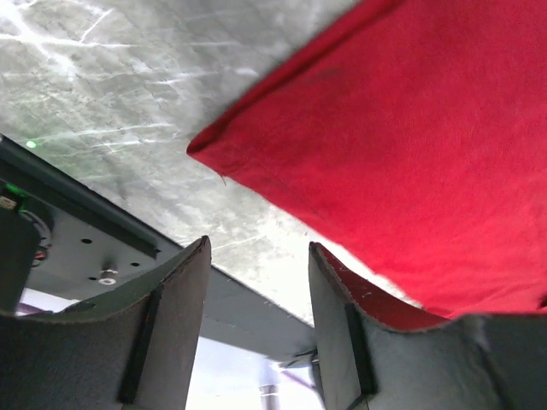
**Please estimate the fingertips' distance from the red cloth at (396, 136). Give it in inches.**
About 3.4 inches from the red cloth at (396, 136).

